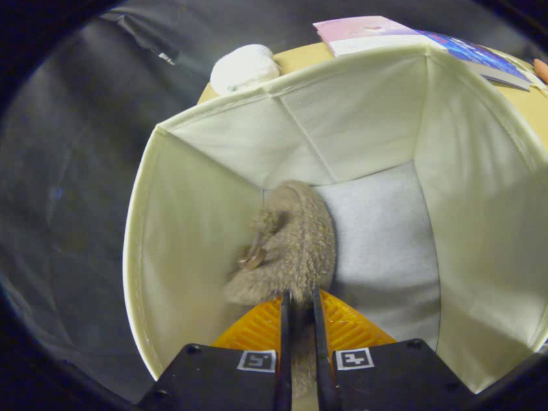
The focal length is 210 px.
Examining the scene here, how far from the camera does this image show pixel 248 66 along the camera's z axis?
298 mm

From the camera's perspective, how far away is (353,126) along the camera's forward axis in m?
0.13

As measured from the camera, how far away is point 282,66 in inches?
15.02

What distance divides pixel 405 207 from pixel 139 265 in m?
0.23

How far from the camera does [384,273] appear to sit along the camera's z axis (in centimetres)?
18.0

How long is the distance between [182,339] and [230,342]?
0.201 ft

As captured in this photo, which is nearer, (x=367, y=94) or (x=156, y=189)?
(x=367, y=94)

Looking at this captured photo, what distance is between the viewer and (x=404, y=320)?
0.503 ft

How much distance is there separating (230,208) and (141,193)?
0.10 metres

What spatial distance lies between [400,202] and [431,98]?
12.7cm

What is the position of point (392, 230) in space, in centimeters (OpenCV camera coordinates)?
(11.6, 2.8, 18.6)

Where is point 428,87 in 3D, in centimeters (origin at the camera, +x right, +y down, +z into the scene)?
(9.0, -8.6, 8.5)

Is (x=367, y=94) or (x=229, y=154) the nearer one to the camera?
(x=367, y=94)

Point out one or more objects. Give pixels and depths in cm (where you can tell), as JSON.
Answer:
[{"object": "furry brown shoe", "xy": [289, 245], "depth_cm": 16.0}, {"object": "cream fabric storage box", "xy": [180, 231], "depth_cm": 14.4}, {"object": "open cream storage box", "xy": [485, 231]}]

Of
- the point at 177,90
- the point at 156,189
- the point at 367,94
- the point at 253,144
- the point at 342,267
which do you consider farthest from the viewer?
the point at 177,90

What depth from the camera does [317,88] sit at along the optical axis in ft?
0.32

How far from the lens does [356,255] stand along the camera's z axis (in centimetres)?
20.0

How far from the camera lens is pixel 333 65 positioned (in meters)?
0.08
